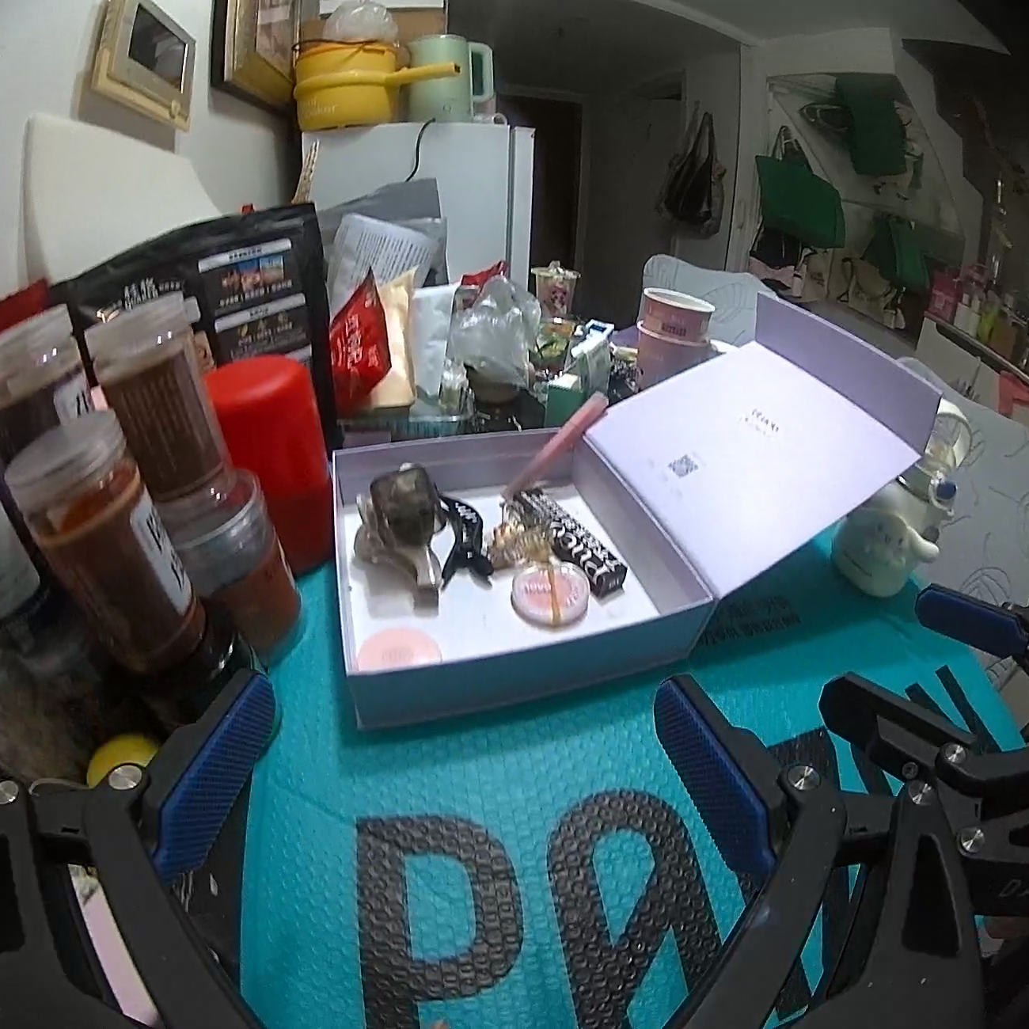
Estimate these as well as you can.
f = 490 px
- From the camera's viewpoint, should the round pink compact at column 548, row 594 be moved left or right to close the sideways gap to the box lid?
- right
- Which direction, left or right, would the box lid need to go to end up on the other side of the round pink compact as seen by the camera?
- left
